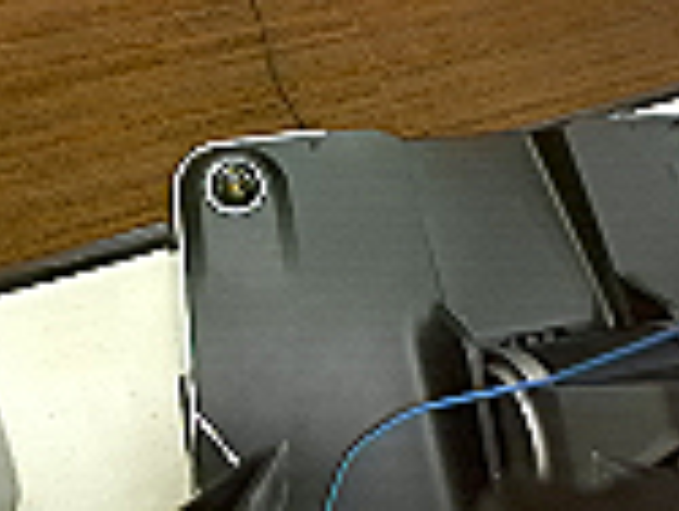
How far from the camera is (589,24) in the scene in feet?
3.942

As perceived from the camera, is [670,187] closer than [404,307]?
No

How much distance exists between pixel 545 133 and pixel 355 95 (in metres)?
0.484

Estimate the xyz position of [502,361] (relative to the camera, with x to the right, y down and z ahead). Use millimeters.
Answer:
(124, 80, 369)

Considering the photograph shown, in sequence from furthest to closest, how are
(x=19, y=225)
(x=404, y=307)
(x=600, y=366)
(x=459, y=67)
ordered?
(x=459, y=67) → (x=19, y=225) → (x=404, y=307) → (x=600, y=366)

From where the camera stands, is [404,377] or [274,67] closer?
[404,377]

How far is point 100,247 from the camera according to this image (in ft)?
2.217

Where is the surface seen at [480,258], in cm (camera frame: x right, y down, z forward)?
(14.5, 0.3, 49.9)

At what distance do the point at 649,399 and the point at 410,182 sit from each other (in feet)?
0.920

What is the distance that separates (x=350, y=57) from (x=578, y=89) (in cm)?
48.9

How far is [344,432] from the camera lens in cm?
40.3

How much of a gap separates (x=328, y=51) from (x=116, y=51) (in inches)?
20.54

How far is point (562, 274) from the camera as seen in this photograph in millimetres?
507

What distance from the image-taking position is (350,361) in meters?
0.422

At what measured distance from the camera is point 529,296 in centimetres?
49.0

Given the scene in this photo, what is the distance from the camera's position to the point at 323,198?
0.466m

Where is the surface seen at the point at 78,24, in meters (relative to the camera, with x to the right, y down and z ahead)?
(-0.593, -0.527, 1.147)

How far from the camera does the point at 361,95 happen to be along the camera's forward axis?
37.65 inches

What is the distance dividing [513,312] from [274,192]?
258 mm

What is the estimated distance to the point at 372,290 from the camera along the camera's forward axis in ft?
1.457

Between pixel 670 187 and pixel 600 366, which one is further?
pixel 670 187

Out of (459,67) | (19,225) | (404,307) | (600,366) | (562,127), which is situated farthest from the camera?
(459,67)

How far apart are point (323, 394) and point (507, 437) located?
149 mm
